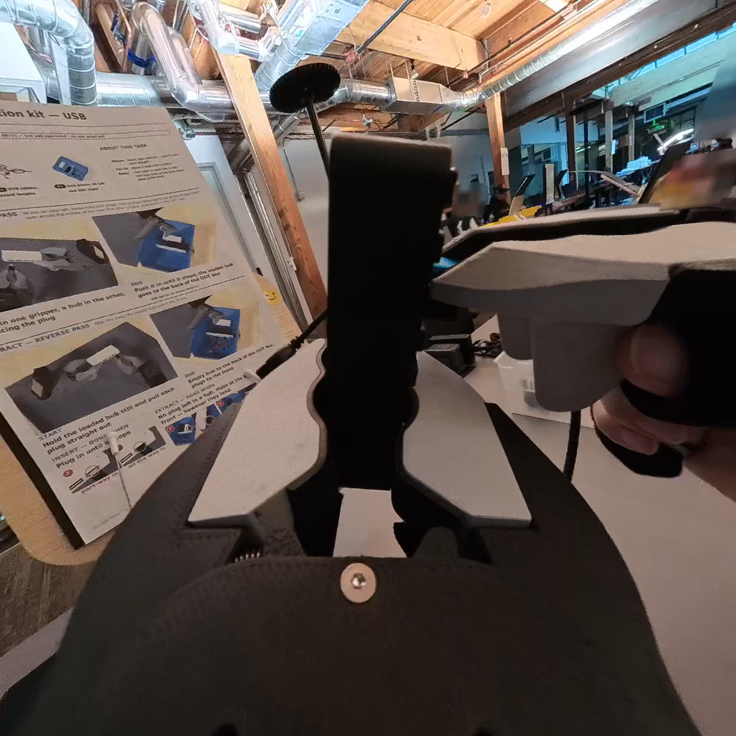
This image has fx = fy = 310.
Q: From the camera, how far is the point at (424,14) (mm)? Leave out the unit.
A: 3897
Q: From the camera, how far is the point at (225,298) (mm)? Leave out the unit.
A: 405
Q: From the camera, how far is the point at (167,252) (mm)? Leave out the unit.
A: 377
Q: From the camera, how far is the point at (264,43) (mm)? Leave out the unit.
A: 2322
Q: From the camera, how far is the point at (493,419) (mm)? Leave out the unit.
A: 87
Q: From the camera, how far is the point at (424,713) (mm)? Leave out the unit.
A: 38
